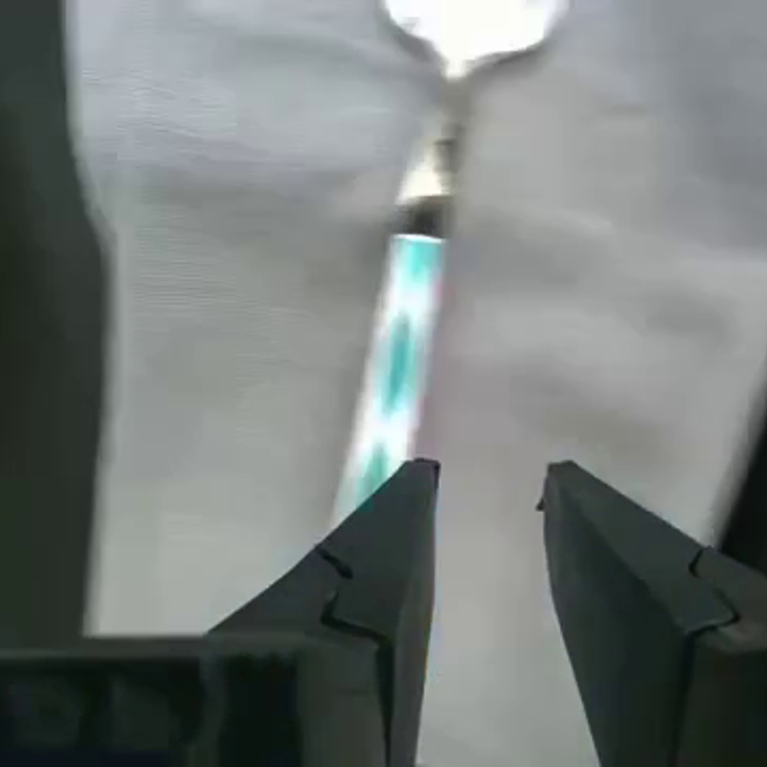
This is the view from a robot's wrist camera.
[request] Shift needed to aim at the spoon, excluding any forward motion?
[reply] Left by 0.8 centimetres; up by 6.9 centimetres
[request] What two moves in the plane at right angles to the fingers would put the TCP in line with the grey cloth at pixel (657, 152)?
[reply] Right by 2.6 centimetres; up by 5.1 centimetres
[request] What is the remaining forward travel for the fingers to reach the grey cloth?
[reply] Approximately 2.7 centimetres
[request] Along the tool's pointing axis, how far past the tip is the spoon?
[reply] Approximately 2.9 centimetres
